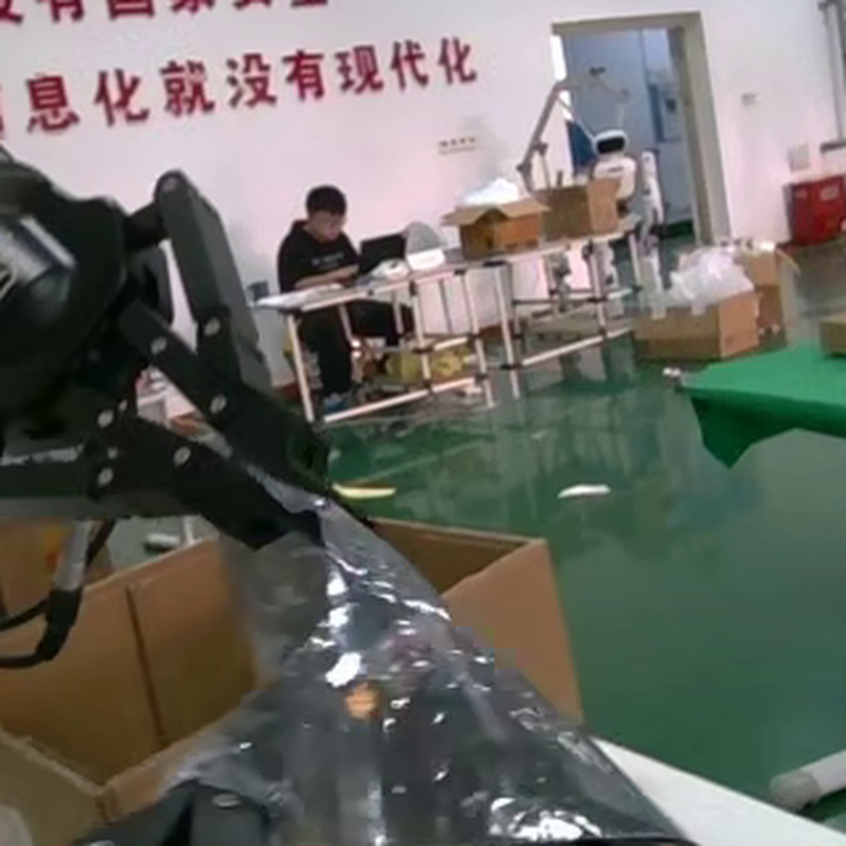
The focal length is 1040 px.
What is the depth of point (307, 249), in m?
4.916
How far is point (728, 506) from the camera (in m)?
3.132
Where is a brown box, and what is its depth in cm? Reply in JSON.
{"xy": [490, 231], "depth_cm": 482.7}
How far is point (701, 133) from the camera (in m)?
6.874
